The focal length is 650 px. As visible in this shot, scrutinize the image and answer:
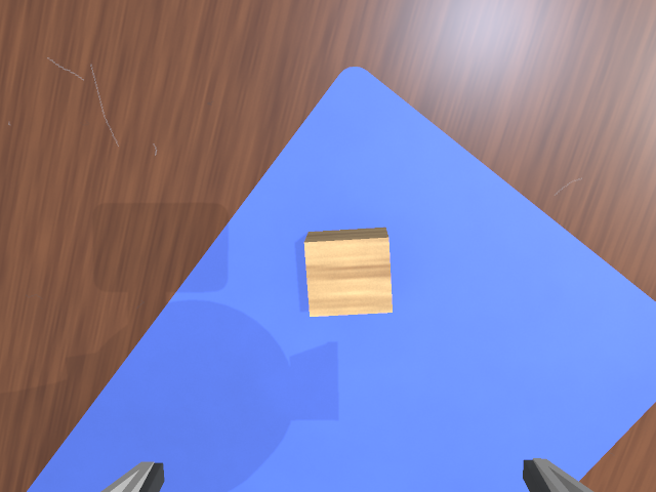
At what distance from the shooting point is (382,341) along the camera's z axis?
317 millimetres

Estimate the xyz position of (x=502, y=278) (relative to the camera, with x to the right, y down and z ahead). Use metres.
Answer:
(0.083, 0.015, 0.308)

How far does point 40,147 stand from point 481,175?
0.679 ft

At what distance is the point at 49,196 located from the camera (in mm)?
312

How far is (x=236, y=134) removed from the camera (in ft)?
0.99

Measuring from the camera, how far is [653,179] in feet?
0.98

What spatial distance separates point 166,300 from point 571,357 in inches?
7.82

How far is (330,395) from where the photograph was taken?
1.061ft

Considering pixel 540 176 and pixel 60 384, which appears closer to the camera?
pixel 540 176

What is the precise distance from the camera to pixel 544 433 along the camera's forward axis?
32.3 cm

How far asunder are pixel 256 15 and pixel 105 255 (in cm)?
13.5

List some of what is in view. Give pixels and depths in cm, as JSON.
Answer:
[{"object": "block", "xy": [349, 272], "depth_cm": 28.3}]

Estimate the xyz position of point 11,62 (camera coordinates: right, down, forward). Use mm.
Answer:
(-146, -85, 300)

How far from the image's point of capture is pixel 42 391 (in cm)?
33.2

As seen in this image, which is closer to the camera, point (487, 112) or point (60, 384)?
point (487, 112)

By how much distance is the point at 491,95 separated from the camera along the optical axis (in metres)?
0.29

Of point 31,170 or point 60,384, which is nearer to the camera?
point 31,170

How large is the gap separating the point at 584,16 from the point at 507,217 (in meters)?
0.09
